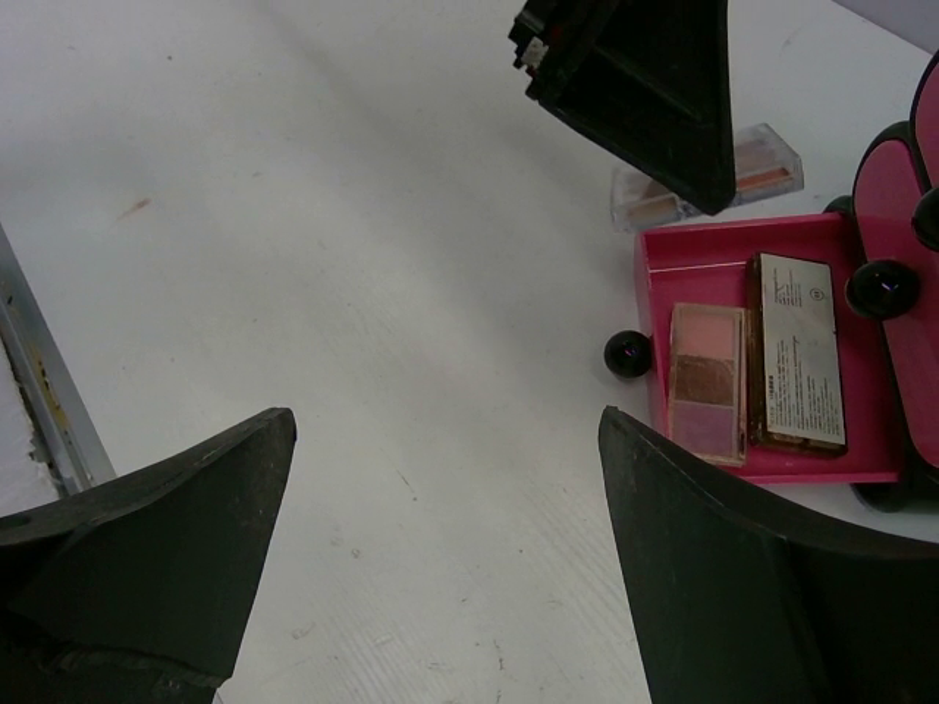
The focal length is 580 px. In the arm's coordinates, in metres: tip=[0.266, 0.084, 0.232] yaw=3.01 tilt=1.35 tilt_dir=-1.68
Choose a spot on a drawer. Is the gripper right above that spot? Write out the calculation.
Drawer: at (690, 250)
Going straight down, the gripper lands at: (490, 550)
Error right in the image: about 0.139 m
Error up in the image: about 0.190 m
Image right, in the arm's axes = (cos(yaw), sin(yaw)) = (cos(3.01), sin(3.01)) = (-0.991, 0.131)
Image up, in the arm's axes = (-sin(yaw), cos(yaw)) = (-0.131, -0.991)
Move = error right * image right + error up * image up = 0.139 * (-0.991, 0.131) + 0.190 * (-0.131, -0.991) = (-0.163, -0.170) m
Goal = tip + move = (0.266, 0.084) + (-0.163, -0.170) = (0.103, -0.086) m
Distance to move = sqrt((-0.163)^2 + (-0.170)^2) = 0.236 m
Lined up (within 0.02 m)? 0.236 >= 0.02, so no
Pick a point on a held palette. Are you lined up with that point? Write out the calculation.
Held palette: at (766, 160)
Going straight down, the gripper lands at: (490, 550)
Error right in the image: about 0.132 m
Error up in the image: about 0.140 m
Image right, in the arm's axes = (cos(yaw), sin(yaw)) = (cos(3.01), sin(3.01)) = (-0.991, 0.131)
Image up, in the arm's axes = (-sin(yaw), cos(yaw)) = (-0.131, -0.991)
Move = error right * image right + error up * image up = 0.132 * (-0.991, 0.131) + 0.140 * (-0.131, -0.991) = (-0.149, -0.121) m
Goal = tip + move = (0.266, 0.084) + (-0.149, -0.121) = (0.117, -0.037) m
Distance to move = sqrt((-0.149)^2 + (-0.121)^2) = 0.192 m
Lined up (within 0.02 m)? 0.192 >= 0.02, so no
